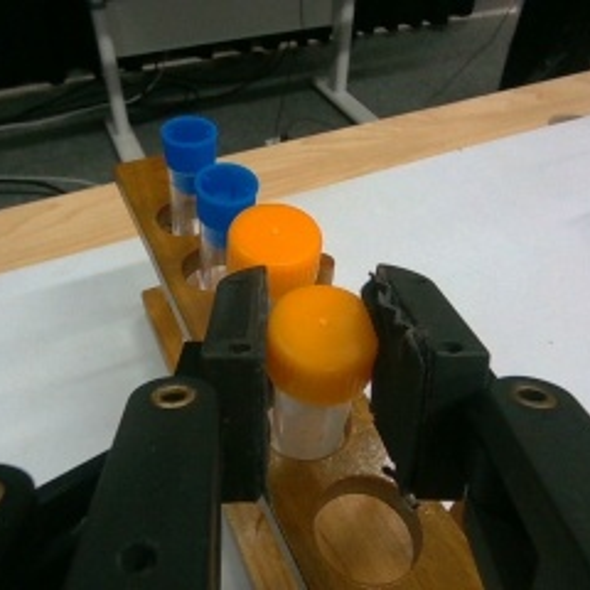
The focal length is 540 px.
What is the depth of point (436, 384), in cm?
7.2
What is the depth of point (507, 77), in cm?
148.0
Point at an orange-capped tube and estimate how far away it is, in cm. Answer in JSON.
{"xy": [323, 345], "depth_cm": 8.5}
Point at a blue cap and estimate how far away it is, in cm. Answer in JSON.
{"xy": [188, 131], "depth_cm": 16.2}
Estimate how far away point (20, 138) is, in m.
1.671
